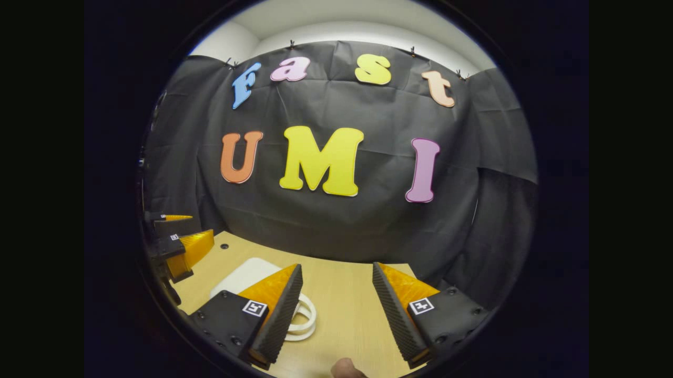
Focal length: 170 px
> Distance of pixel [350, 275] from camera < 60 in? True or false?
true
> the depth at pixel [346, 278]? Use inches.
24
> what is distance of pixel [279, 280] to the camera
Use inches.
4
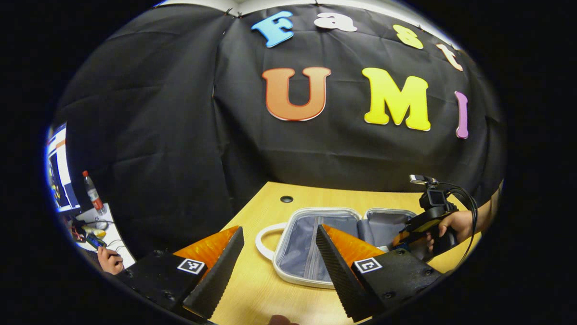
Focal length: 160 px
> Distance of pixel [189, 185] from camera < 60 in? True or false?
true
> the depth at pixel [333, 167]? Use inches.
27
> what is distance of pixel [399, 200] to the camera
Use inches.
21
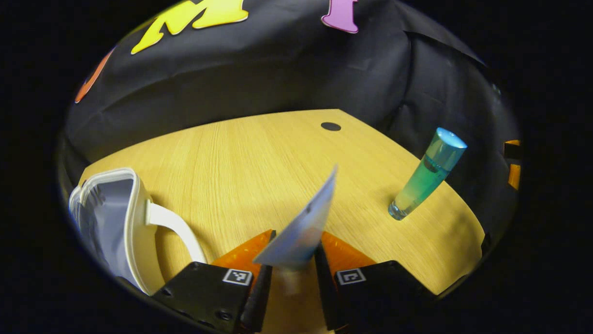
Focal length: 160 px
> Distance of pixel [238, 179] from camera < 6 in? True or false?
false
> the depth at pixel [352, 215]? Use inches.
7
> what is distance of pixel [317, 85] to the camera
Use inches.
17
